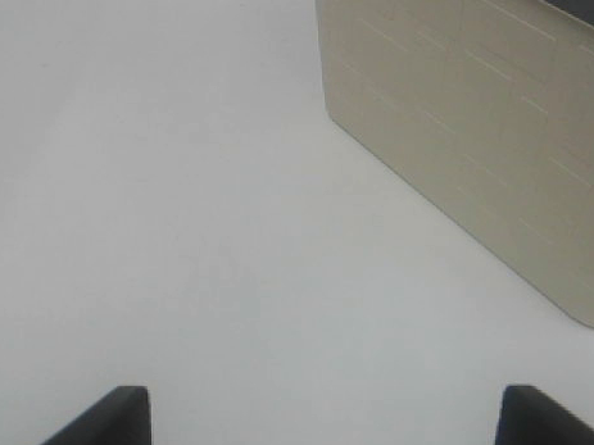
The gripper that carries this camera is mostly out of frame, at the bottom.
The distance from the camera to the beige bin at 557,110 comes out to 0.335 m.
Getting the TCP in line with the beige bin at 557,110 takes 0.127 m right and 0.028 m up.
